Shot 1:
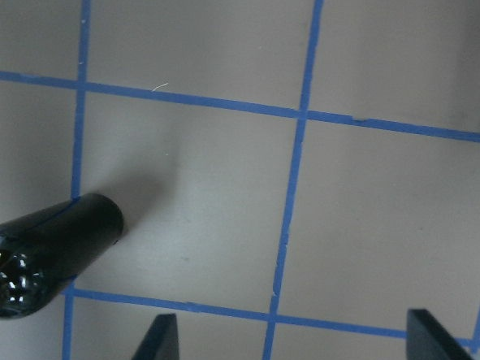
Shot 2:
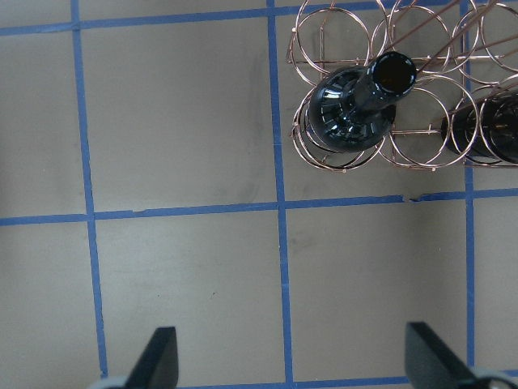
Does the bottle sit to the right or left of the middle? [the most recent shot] Right
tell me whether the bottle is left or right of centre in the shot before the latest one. Left
